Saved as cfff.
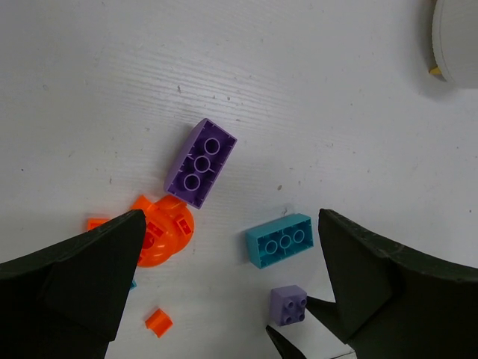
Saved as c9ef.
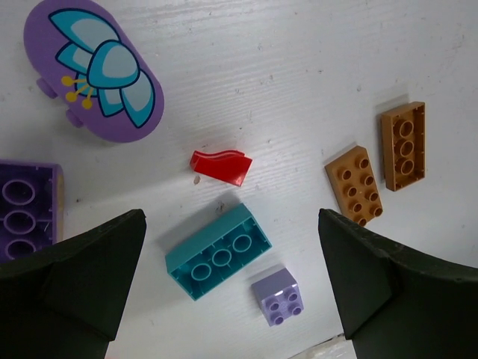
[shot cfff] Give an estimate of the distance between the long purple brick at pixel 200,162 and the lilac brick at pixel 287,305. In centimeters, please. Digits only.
16.5
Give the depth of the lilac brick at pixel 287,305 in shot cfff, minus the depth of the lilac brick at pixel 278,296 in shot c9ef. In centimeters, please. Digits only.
6.3
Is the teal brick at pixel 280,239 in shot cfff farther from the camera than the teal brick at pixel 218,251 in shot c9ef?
yep
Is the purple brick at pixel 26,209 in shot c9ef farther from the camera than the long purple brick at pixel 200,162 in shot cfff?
nope
